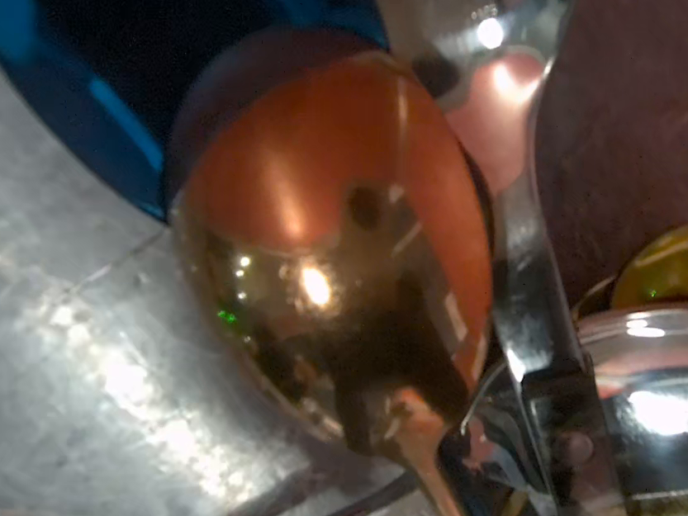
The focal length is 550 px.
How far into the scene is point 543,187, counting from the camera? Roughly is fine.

0.09 m

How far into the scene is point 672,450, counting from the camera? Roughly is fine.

0.08 m

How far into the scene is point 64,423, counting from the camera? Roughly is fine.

0.10 m

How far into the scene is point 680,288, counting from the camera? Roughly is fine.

0.08 m

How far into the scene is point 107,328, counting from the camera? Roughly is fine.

0.09 m

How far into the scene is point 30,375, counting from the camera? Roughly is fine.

0.09 m

